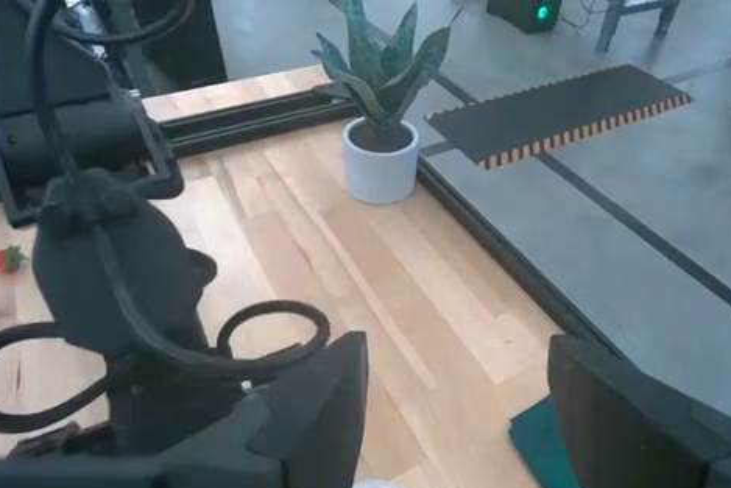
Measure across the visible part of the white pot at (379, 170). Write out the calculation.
Physical size ≈ 9.0 cm
Edges: (345, 161), (416, 161)
Size in pixels = 416 - 345 = 71 px
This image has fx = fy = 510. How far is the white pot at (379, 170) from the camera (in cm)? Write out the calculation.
Distance = focal length * physical size / size in pixels = 510 * 9.0 / 71 = 64.6 cm
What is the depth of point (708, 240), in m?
2.028
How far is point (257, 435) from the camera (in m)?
0.064
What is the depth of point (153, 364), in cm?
23.5
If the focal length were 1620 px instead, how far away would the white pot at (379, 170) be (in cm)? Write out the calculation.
Distance = focal length * physical size / size in pixels = 1620 * 9.0 / 71 = 205.4 cm
